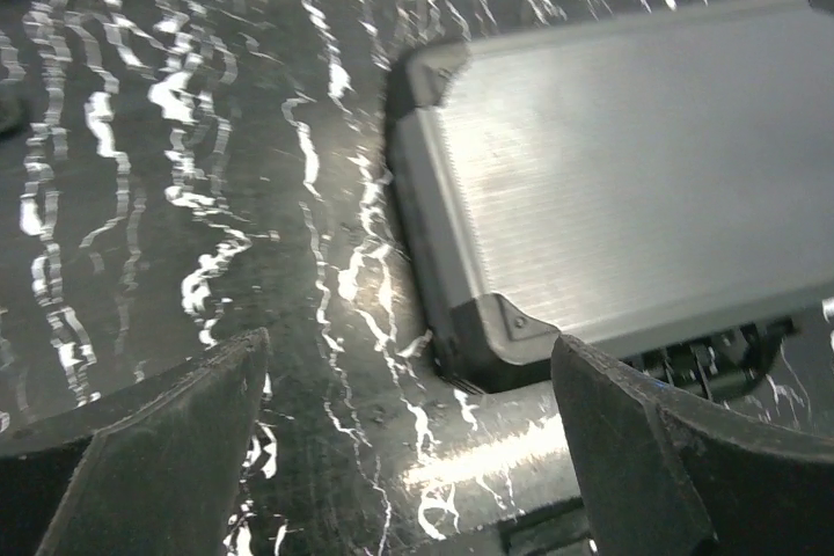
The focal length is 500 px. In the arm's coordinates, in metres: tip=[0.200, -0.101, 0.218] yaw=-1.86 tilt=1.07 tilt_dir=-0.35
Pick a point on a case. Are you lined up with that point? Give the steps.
Case: pixel (653, 162)
Going straight down, the gripper lands at: (378, 363)
Offset right in the image ≈ 0.151 m
Offset up in the image ≈ 0.112 m
Image right, in the arm's axes = (cos(yaw), sin(yaw)) = (cos(-1.86), sin(-1.86)) = (-0.285, -0.958)
Image up, in the arm's axes = (-sin(yaw), cos(yaw)) = (0.958, -0.285)
Move = offset right · image right + offset up · image up = 0.151 · (-0.285, -0.958) + 0.112 · (0.958, -0.285) = (0.064, -0.177) m
Goal = tip + move = (0.200, -0.101) + (0.064, -0.177) = (0.264, -0.278) m
Distance to move = √(0.064² + (-0.177)²) = 0.188 m
Lined up (within 0.02 m)? 0.188 ≥ 0.02, so no
